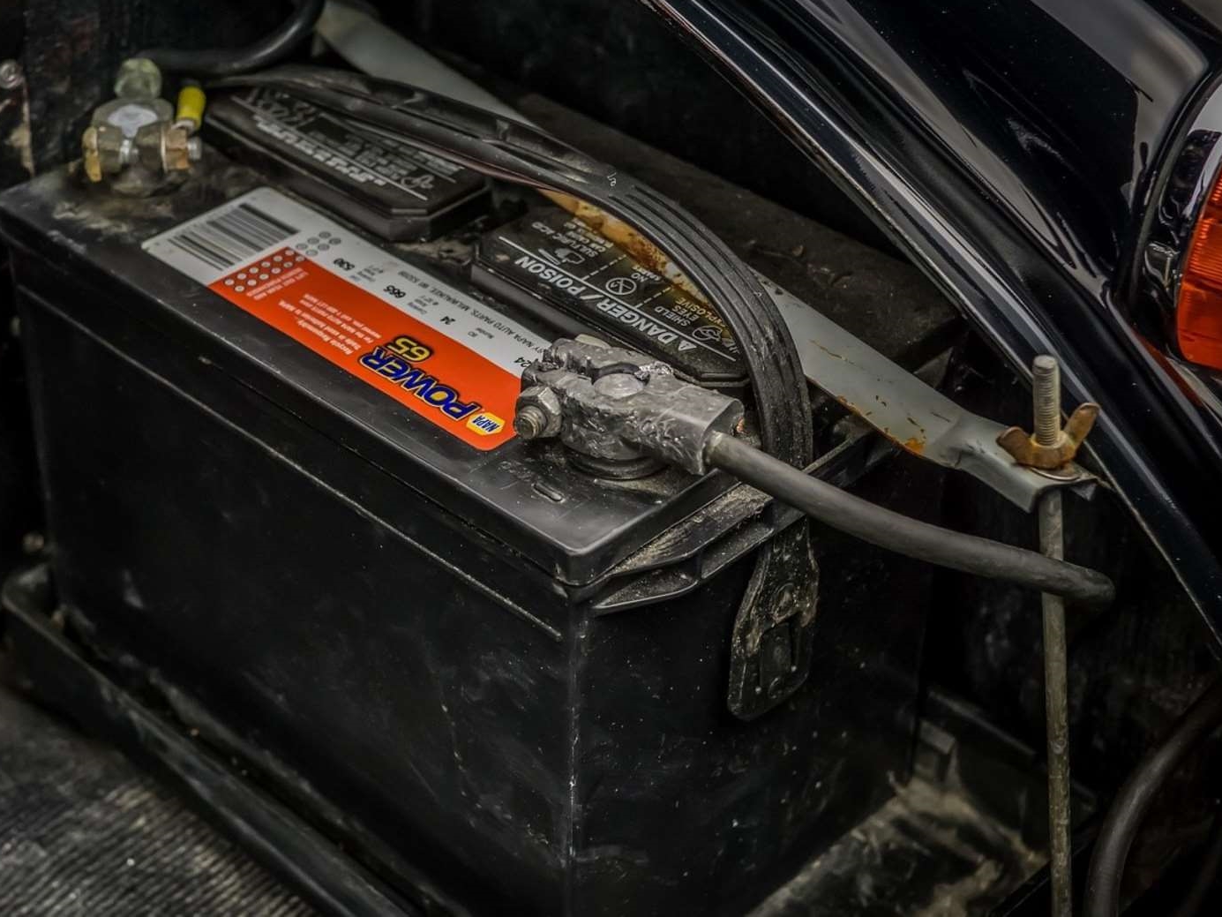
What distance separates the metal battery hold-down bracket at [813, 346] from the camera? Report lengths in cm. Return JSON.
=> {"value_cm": 87.3}
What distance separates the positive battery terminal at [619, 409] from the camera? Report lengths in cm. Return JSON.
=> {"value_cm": 81.3}
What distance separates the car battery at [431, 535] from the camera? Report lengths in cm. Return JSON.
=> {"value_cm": 85.8}
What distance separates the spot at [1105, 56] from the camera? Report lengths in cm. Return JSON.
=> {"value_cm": 80.9}
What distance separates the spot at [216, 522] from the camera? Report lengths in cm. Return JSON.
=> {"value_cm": 95.5}
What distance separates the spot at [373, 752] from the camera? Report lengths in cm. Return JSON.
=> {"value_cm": 94.2}
